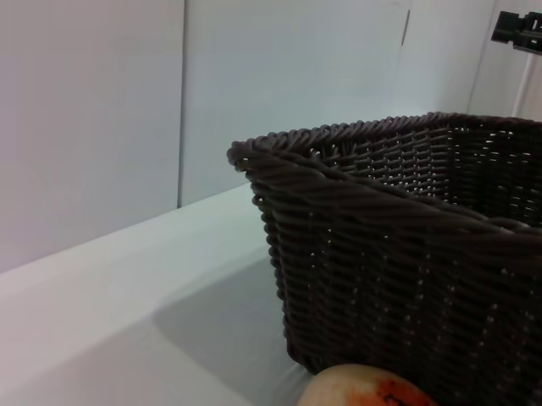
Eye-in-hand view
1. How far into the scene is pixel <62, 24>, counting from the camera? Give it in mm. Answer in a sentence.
The distance from the camera to pixel <62, 24> is 336 millimetres.
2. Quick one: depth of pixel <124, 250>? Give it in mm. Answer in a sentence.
The picture puts pixel <124, 250> at a depth of 421 millimetres.
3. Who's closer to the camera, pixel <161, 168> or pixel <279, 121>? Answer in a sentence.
Of pixel <161, 168> and pixel <279, 121>, the camera is closer to pixel <161, 168>.
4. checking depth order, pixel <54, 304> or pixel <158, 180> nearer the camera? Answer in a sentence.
Between pixel <54, 304> and pixel <158, 180>, the lens is nearest to pixel <54, 304>.
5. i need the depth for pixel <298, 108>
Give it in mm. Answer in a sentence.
The camera is separated from pixel <298, 108> by 591 millimetres.
